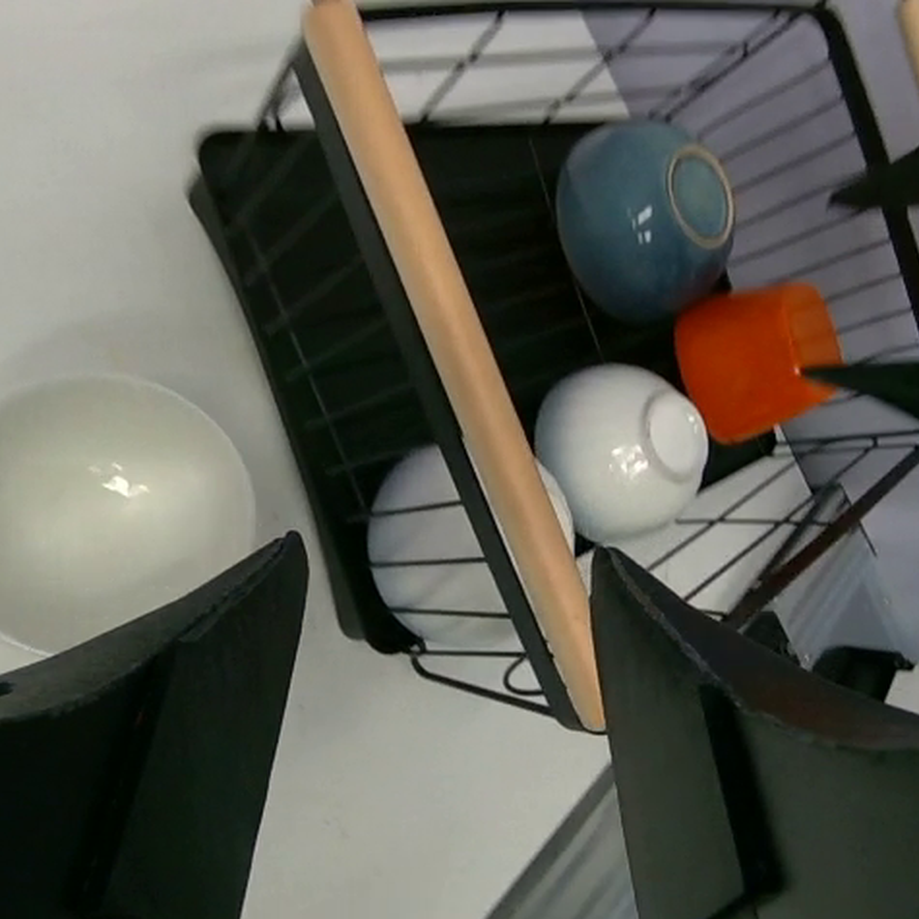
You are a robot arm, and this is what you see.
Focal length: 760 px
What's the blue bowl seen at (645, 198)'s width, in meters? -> About 0.121 m
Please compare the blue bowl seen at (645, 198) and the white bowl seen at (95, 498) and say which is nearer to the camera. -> The white bowl
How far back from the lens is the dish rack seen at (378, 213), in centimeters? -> About 24.5 cm
